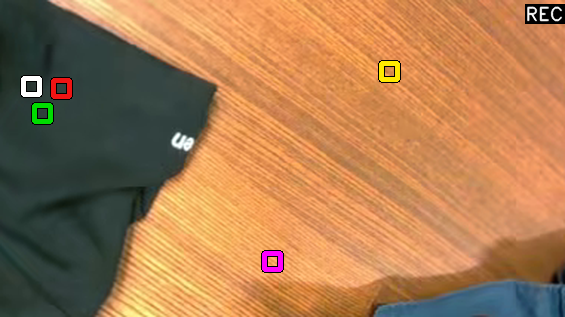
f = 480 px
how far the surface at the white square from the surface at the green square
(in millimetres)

13

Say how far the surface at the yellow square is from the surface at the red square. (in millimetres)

195

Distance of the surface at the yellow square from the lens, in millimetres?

312

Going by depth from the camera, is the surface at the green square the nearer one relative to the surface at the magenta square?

yes

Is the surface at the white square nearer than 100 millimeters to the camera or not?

no

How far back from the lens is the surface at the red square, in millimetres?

220

